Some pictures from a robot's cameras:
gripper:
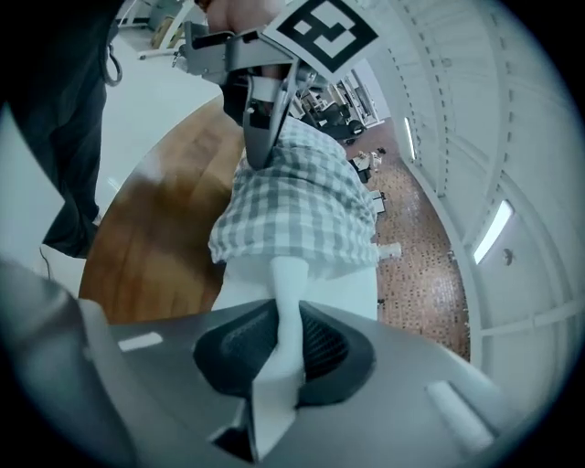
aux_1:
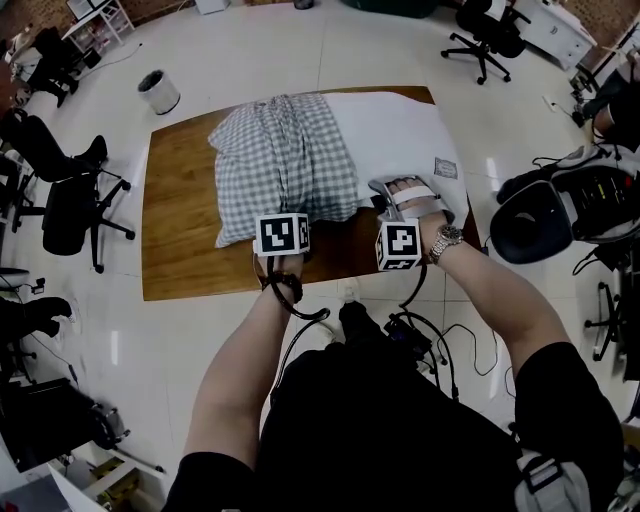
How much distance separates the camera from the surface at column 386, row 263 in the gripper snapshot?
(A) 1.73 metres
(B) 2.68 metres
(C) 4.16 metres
(B)
